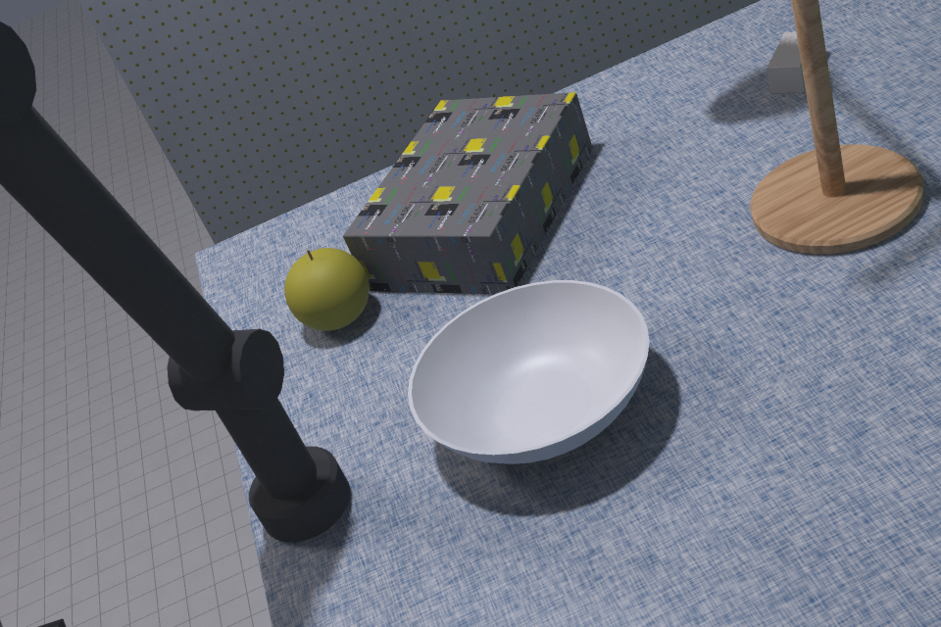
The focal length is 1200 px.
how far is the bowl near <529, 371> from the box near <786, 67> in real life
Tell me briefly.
I get 41.5 cm.
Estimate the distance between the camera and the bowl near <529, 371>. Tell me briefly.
The camera is 95.0 cm from the bowl near <529, 371>.
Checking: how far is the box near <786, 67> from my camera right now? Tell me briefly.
It's about 112.9 cm away.
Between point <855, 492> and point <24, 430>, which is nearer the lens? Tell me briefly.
point <855, 492>
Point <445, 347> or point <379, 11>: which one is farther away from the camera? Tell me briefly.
I think point <379, 11>.
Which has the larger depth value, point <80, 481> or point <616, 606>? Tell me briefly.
My answer is point <80, 481>.
